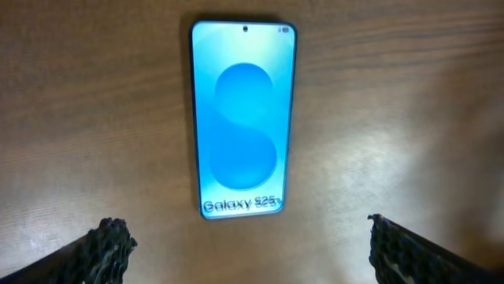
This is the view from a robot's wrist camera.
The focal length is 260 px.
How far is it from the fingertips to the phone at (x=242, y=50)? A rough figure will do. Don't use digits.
five inches
